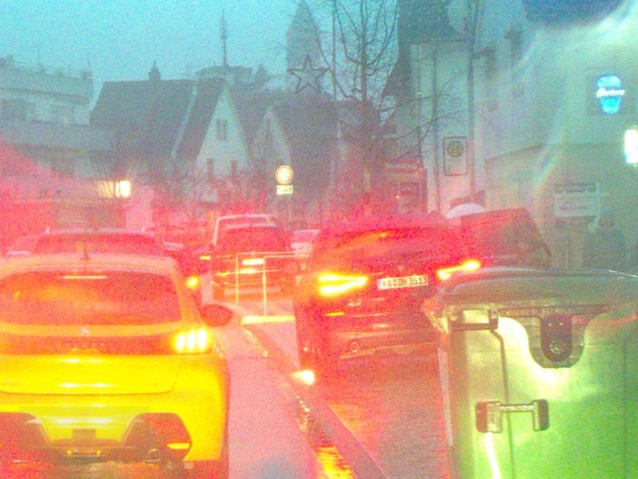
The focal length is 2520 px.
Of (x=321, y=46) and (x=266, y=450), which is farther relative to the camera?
(x=321, y=46)

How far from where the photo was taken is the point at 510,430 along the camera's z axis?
10.7 meters

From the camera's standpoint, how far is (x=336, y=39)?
30860 mm

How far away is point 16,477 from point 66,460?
0.31 metres

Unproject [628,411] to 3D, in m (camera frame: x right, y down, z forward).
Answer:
(1.31, 0.72, 10.69)

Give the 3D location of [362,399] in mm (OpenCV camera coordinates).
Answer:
(402, 1466, 23244)

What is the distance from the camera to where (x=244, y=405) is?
14329 mm

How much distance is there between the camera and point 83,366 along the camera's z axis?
14.1 m

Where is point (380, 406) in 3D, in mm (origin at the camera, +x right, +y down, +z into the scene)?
(552, 1480, 22472)

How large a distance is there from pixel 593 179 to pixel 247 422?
29830 millimetres

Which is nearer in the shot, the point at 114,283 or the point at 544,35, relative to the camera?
the point at 114,283

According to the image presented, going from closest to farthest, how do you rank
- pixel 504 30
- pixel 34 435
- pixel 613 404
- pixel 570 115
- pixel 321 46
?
pixel 613 404 < pixel 34 435 < pixel 321 46 < pixel 570 115 < pixel 504 30

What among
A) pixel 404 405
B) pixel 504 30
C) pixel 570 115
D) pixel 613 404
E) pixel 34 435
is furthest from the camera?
pixel 504 30

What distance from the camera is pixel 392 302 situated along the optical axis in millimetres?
25556

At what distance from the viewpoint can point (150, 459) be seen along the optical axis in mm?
14043

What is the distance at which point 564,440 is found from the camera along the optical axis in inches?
422

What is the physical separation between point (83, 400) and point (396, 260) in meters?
11.7

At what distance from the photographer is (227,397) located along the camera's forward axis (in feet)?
46.9

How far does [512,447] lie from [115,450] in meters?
3.85

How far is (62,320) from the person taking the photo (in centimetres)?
1417

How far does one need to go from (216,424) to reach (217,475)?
0.30 metres

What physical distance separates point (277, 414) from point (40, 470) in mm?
1364
